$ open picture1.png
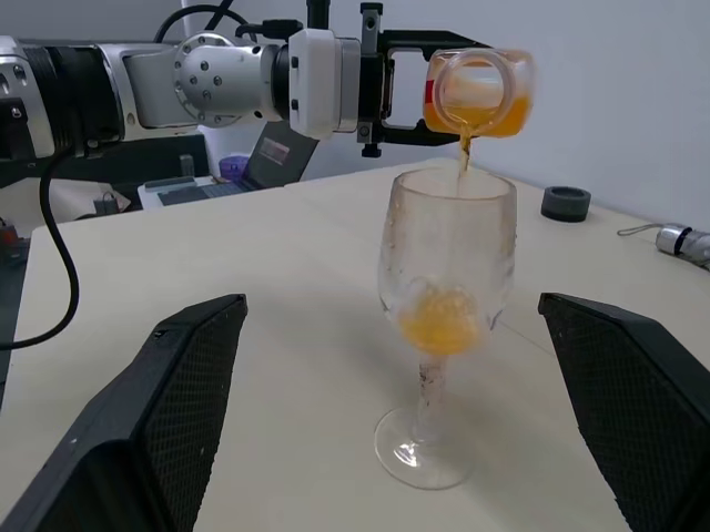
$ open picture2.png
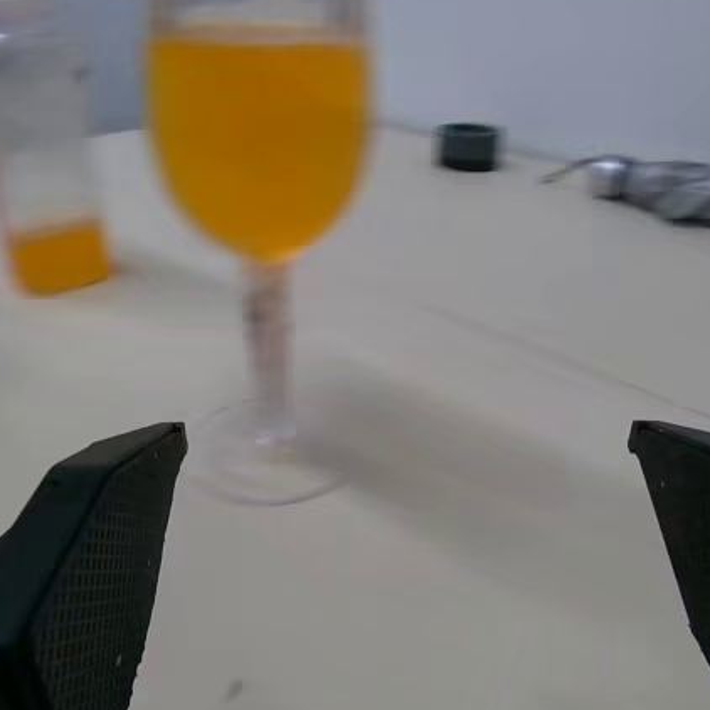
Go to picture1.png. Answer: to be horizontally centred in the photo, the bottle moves left.
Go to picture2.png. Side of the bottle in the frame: left.
